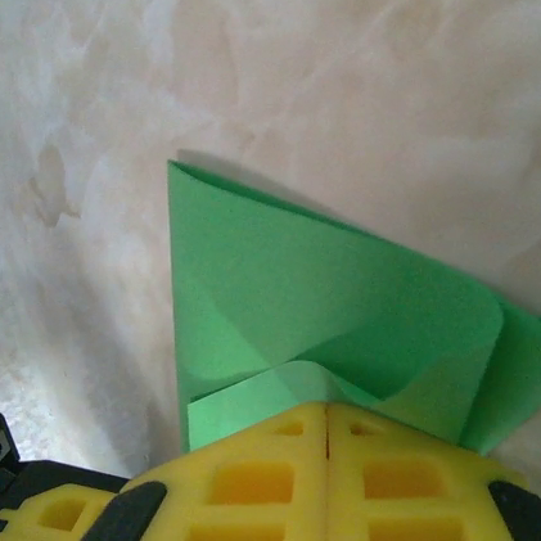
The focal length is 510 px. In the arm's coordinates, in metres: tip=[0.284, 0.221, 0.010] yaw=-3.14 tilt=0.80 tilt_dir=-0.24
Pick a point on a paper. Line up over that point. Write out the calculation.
Paper: pixel (324, 297)
Going straight down, the gripper lands at: (335, 423)
Error right in the picture ≈ -0.001 m
Error up in the picture ≈ 0.026 m
Picture right, in the arm's axes = (cos(yaw), sin(yaw)) = (cos(-3.14), sin(-3.14)) = (-1.000, -0.002)
Picture up, in the arm's axes = (-sin(yaw), cos(yaw)) = (0.002, -1.000)
Move = error right × picture right + error up × picture up = -0.001 × (-1.000, -0.002) + 0.026 × (0.002, -1.000) = (0.001, -0.026) m
New position = tip + move = (0.284, 0.221) + (0.001, -0.026) = (0.285, 0.195) m
Distance to move = √(0.001² + (-0.026)²) = 0.026 m
Lined up to begin with (within 0.02 m)? 0.026 ≥ 0.02, so no
